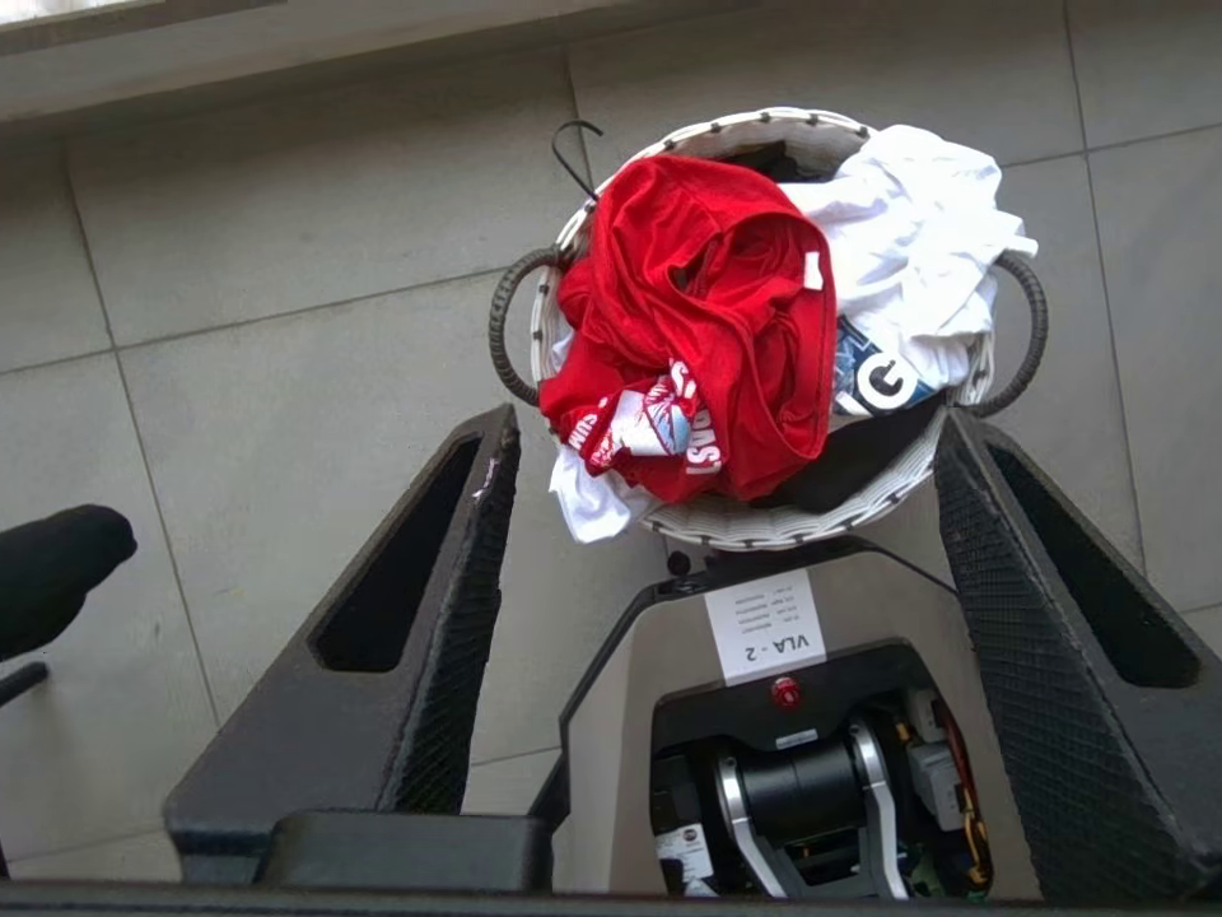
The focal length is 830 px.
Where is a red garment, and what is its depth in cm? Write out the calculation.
Location: (685, 294)
Edges: (666, 501), (731, 166)
Apparent size = sqrt((731 - 666)^2 + (501 - 166)^2) = 341 px
Real size: about 27.3 cm
Distance = focal length * real size / apparent size = 830 * 27.3 / 341 = 66.4 cm
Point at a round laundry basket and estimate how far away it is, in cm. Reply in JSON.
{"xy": [713, 520], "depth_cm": 72.2}
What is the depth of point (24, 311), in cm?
103.6
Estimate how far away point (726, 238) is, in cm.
65.6
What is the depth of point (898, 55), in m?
1.013
